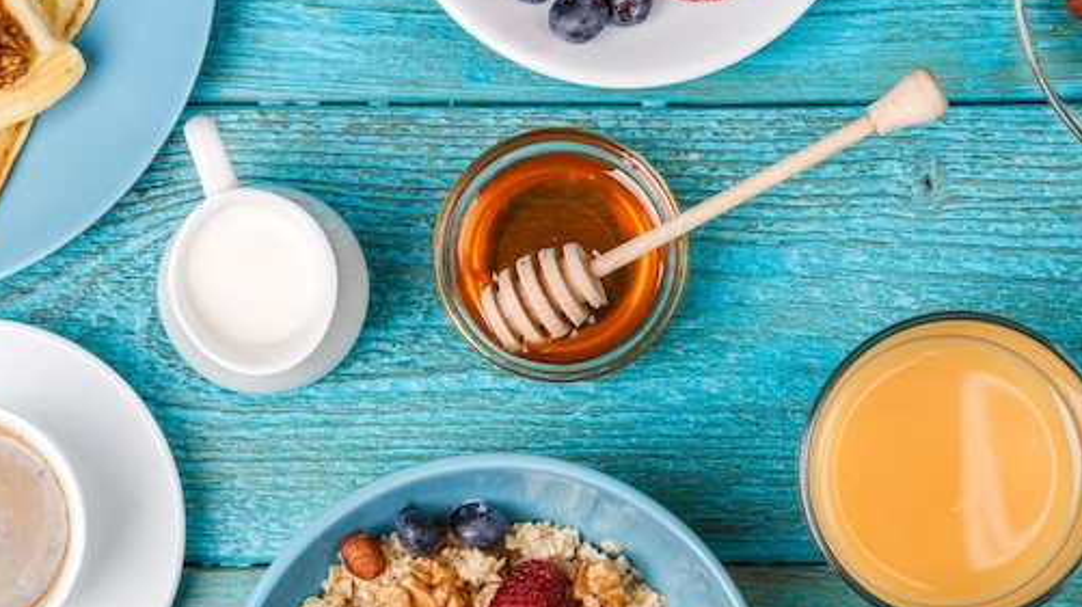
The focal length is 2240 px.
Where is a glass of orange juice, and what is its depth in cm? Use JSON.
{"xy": [957, 469], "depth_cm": 63.3}
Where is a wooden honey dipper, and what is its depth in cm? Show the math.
Location: (579, 271)
Opposite edges: (489, 327), (938, 85)
Size in pixels = √((938 - 489)² + (327 - 85)²) = 510 px
True size ≈ 14.3 cm
Depth = focal length × true size / size in pixels = 2240 × 14.3 / 510 = 62.8 cm
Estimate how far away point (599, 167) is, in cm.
65.5
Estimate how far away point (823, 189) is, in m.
0.664
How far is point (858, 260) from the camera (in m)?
0.665
